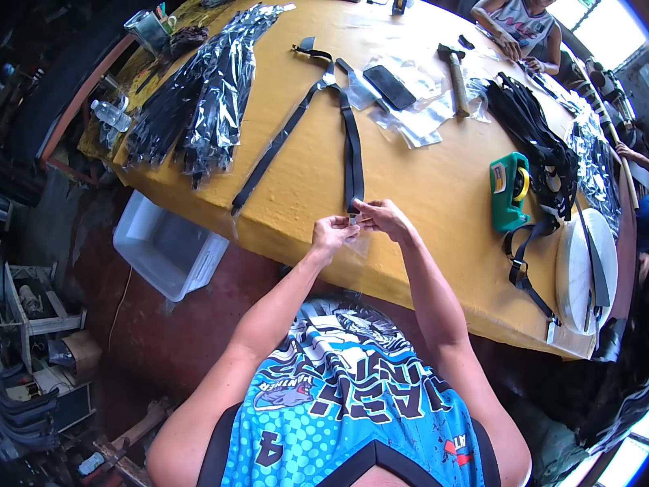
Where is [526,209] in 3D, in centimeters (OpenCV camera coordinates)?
(59.4, -10.5, 55.4)

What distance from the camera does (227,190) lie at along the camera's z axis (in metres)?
0.576

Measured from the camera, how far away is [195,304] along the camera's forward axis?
1.274 meters

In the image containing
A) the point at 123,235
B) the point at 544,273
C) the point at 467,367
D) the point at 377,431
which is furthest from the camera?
the point at 123,235

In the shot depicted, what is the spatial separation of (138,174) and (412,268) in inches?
30.69

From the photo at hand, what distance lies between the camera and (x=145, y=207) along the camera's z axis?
3.492 feet

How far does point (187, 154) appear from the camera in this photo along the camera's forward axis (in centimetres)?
54.9

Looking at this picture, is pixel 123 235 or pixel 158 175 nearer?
pixel 158 175

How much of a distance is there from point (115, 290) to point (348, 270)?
60.69 inches

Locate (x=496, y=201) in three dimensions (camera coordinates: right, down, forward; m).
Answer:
(0.446, -0.111, 0.530)

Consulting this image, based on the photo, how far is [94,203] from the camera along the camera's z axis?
1.159m

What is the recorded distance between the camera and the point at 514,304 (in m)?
0.538

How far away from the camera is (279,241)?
596mm

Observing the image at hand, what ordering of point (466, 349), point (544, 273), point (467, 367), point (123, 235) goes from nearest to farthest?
point (467, 367) < point (466, 349) < point (544, 273) < point (123, 235)

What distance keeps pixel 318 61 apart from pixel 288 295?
66.3cm

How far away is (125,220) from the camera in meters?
0.966

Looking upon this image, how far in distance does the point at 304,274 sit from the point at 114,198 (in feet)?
5.485

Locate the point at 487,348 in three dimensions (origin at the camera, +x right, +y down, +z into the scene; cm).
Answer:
(118.2, 75.1, 140.3)

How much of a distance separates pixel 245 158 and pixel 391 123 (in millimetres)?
387

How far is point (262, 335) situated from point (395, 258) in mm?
341

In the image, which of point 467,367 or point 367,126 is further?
point 367,126

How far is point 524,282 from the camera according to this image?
0.530m

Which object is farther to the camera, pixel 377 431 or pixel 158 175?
pixel 158 175
